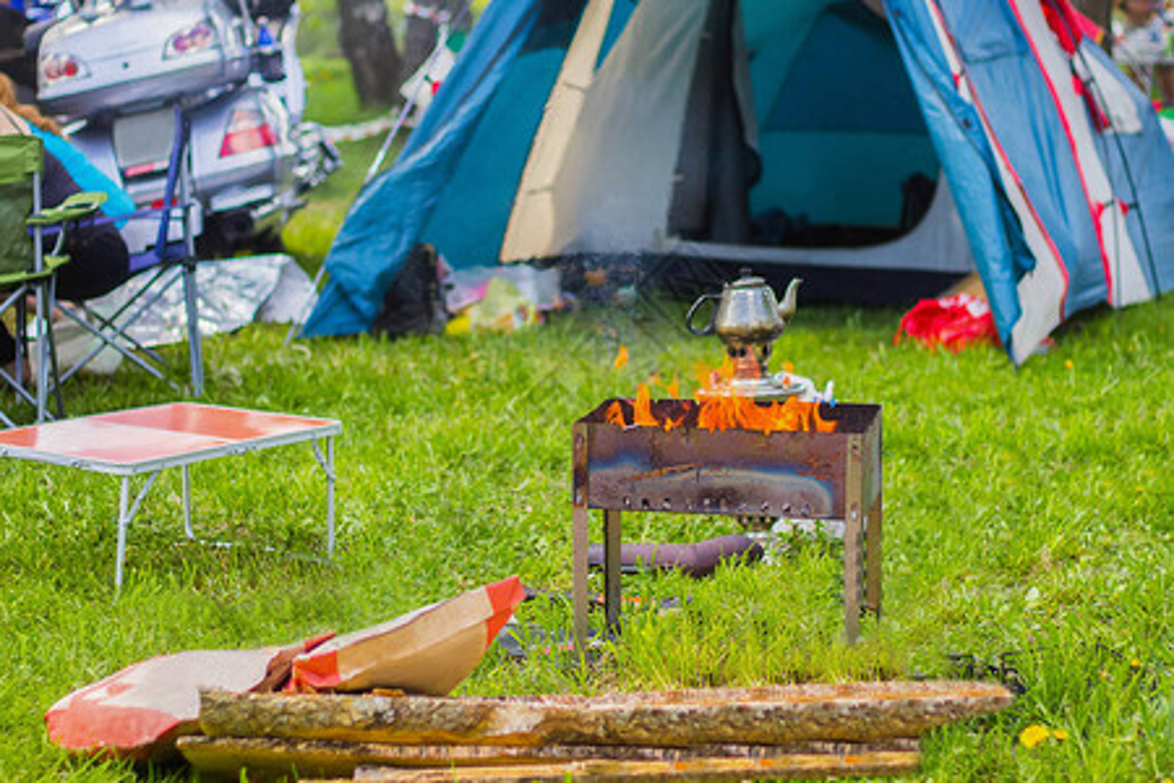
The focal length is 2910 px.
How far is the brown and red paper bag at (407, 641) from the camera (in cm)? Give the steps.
Opposite edges: (283, 690), (518, 606)
Real size ≈ 40.2 cm
Size in the image = √((518 - 283)² + (690 - 606)²) = 250 px
Distance = focal length · real size / size in the image = 2910 · 40.2 / 250 = 467.9 cm
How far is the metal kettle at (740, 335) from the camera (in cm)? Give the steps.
Opposite edges: (745, 274), (745, 395)
Real size ≈ 28.6 cm
Size in the image = 395 - 274 = 121 px
Distance = focal length · real size / size in the image = 2910 · 28.6 / 121 = 687.8 cm
